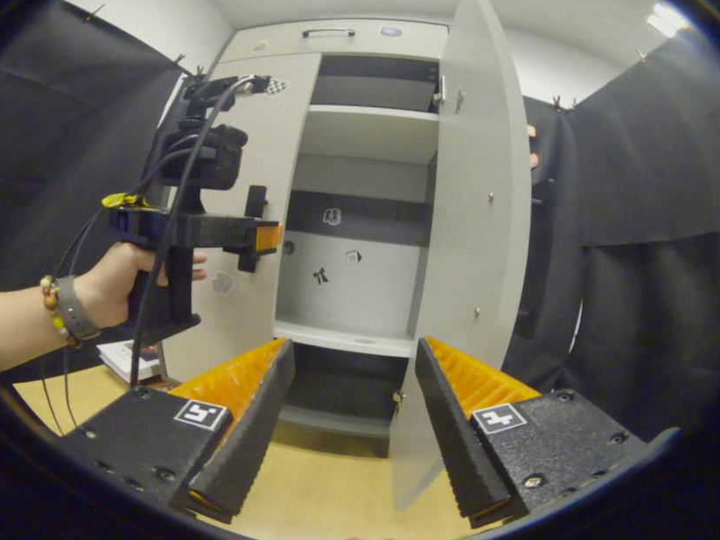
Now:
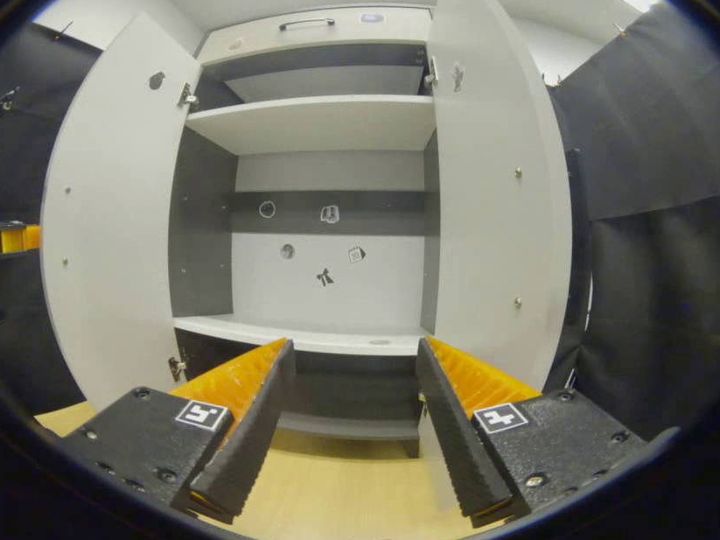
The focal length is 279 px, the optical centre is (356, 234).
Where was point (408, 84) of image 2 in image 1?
[420, 100]
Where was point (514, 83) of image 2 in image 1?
[500, 111]
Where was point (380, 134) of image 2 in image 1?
[386, 145]
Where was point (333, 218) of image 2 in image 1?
[335, 220]
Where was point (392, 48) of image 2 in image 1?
[406, 63]
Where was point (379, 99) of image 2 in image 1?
[387, 113]
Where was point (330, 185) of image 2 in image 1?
[335, 190]
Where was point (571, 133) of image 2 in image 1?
[579, 158]
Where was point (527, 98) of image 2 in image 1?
[507, 127]
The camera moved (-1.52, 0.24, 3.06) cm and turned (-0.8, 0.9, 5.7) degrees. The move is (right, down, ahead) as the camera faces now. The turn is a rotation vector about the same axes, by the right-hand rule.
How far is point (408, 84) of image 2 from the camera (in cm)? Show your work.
Same point in image 1: (420, 100)
Lens distortion: too large to triangulate
Depth by eye ≈ 56.1 cm
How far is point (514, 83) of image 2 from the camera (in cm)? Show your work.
Same point in image 1: (500, 111)
Lens distortion: too large to triangulate
Depth by eye ≈ 15.1 cm
